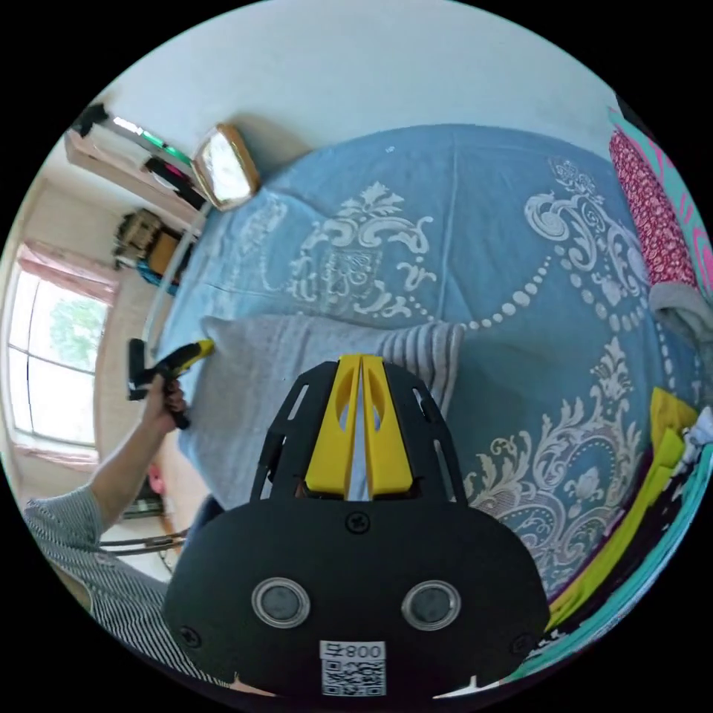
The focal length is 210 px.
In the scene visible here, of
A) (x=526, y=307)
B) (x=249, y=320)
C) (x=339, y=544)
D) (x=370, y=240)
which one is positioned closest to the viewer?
(x=339, y=544)

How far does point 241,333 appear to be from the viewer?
17.18 inches

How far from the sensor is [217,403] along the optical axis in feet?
1.352

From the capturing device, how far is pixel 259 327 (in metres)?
0.403

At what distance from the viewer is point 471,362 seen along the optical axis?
0.237m

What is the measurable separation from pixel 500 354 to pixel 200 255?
133.2 centimetres

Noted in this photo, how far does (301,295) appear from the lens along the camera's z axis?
0.398 metres

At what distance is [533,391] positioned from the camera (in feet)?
0.639

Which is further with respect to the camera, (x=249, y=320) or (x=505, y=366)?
(x=249, y=320)

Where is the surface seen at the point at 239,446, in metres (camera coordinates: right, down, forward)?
(-0.240, 0.168, 0.357)

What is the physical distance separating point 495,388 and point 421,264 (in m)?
0.210

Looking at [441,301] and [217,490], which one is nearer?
[441,301]

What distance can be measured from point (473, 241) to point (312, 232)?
0.352 m

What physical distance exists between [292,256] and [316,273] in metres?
0.116

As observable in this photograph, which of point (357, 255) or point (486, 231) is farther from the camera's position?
point (357, 255)

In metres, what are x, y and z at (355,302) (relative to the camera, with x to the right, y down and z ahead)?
(-0.006, -0.099, 0.335)

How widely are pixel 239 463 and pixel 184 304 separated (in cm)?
92.8

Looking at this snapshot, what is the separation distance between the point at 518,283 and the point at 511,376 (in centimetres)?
13.0

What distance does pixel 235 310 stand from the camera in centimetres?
51.8

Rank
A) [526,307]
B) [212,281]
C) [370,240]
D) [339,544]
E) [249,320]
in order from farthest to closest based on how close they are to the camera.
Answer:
[212,281]
[249,320]
[370,240]
[526,307]
[339,544]

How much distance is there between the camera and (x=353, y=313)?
33.2cm

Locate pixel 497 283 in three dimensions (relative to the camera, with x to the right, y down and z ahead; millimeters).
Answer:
(189, -108, 236)

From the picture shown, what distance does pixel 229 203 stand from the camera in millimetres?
781
